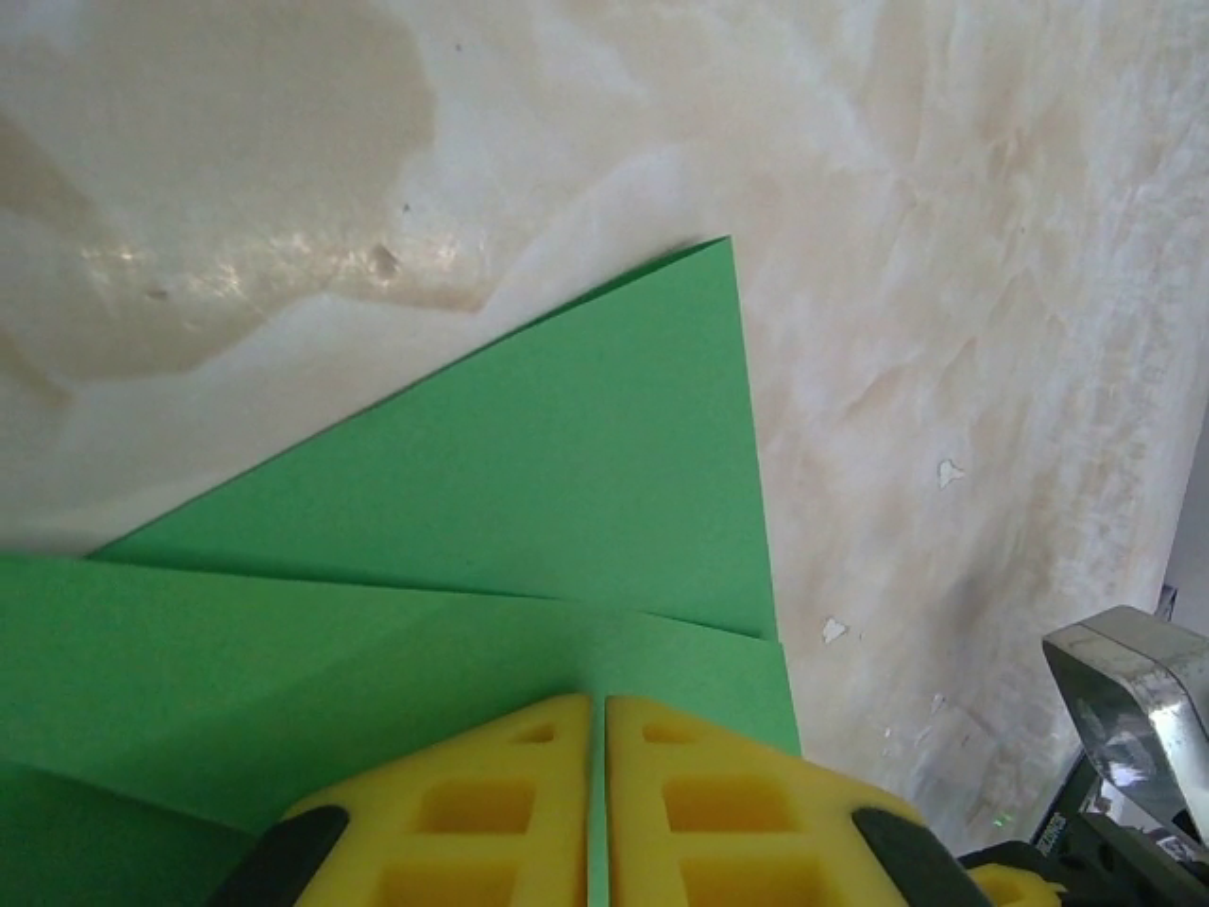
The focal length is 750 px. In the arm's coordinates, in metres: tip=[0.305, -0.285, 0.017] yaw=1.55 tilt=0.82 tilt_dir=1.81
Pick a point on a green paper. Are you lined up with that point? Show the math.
Green paper: pixel (573, 463)
Where the gripper would land if it went straight down: (581, 721)
Error right in the image ≈ -0.002 m
Error up in the image ≈ 0.035 m
Image right, in the arm's axes = (cos(yaw), sin(yaw)) = (cos(1.55), sin(1.55)) = (0.021, 1.000)
Image up, in the arm's axes = (-sin(yaw), cos(yaw)) = (-1.000, 0.021)
Move = error right * image right + error up * image up = -0.002 * (0.021, 1.000) + 0.035 * (-1.000, 0.021) = (-0.035, -0.001) m
Goal = tip + move = (0.305, -0.285) + (-0.035, -0.001) = (0.270, -0.286) m
Length of the move = sqrt((-0.035)^2 + (-0.001)^2) = 0.035 m
Lined up (within 0.02 m)? 0.035 >= 0.02, so no
